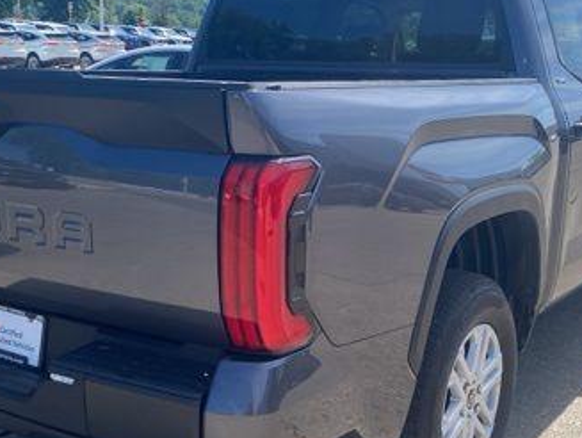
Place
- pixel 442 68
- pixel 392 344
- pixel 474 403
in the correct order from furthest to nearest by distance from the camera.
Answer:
pixel 442 68
pixel 474 403
pixel 392 344

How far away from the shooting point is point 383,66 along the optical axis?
162 inches

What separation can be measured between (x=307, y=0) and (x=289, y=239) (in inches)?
97.9

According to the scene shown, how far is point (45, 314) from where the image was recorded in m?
2.53

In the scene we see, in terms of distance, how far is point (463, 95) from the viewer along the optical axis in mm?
2930

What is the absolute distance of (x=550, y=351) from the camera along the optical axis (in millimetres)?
4891

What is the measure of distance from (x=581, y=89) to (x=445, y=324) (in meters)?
1.65

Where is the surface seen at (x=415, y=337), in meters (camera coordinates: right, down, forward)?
(0.36, 0.35, 2.65)

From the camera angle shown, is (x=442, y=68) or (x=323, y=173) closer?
(x=323, y=173)

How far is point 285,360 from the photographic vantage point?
2175 millimetres

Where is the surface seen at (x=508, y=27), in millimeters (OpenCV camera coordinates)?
(896, -790, 3758)

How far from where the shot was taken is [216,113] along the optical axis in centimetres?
209

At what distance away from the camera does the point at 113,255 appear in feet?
7.52

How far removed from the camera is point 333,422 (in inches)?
93.7

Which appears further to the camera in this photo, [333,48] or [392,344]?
[333,48]

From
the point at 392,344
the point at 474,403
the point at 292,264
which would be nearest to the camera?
the point at 292,264

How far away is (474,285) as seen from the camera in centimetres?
300

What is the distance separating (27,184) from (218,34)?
7.99 feet

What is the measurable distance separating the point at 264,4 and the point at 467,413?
2348mm

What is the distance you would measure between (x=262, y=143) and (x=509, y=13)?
6.71 feet

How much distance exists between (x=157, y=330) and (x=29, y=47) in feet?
118

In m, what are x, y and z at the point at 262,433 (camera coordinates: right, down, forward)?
(-0.07, 0.51, 2.13)
